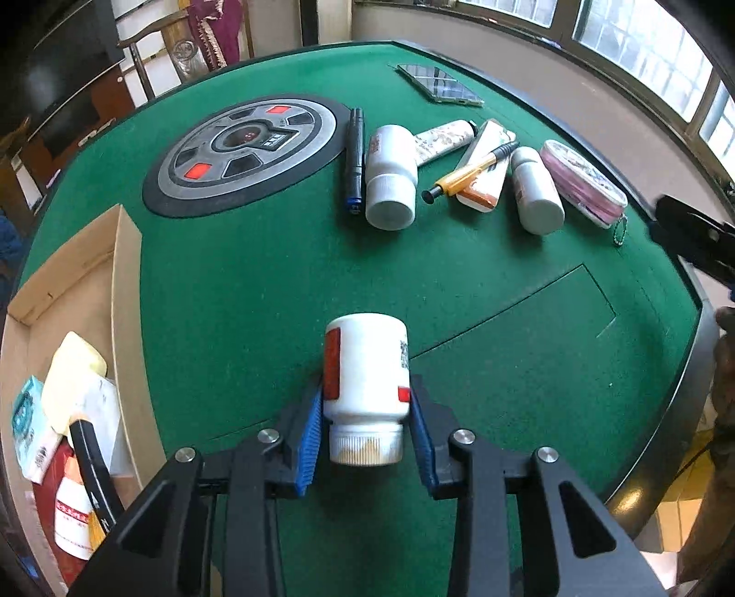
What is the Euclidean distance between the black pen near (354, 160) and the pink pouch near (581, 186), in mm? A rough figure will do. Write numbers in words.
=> One hundred ninety-four millimetres.
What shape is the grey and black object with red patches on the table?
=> Round, like a disc
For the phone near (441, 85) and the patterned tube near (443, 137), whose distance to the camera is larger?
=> The phone.
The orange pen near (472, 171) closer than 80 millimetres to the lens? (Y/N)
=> N.
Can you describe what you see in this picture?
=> A gripper is at a white bottle on a green table, with a row of small items, a round grey and black object, and an open cardboard box of assorted things around it.
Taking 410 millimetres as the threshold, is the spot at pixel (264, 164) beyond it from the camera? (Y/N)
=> N.
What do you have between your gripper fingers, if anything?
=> A white bottle
